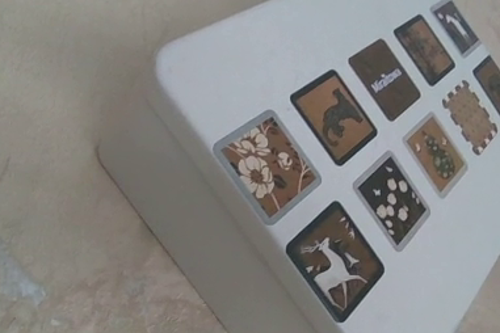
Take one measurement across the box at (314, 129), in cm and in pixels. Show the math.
Physical size ≈ 17.7 cm
Endpoints: (230, 17), (459, 322)
Size in pixels = √((459 - 230)² + (322 - 17)²) = 381 px
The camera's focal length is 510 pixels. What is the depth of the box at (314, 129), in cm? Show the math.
Distance from the camera = focal length · physical size / size in pixels = 510 · 17.7 / 381 = 23.7 cm
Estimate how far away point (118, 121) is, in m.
0.23
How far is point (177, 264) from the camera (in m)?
0.27
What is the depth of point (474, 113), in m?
0.31
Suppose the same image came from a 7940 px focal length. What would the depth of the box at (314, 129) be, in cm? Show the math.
Distance from the camera = focal length · physical size / size in pixels = 7940 · 17.7 / 381 = 368.9 cm
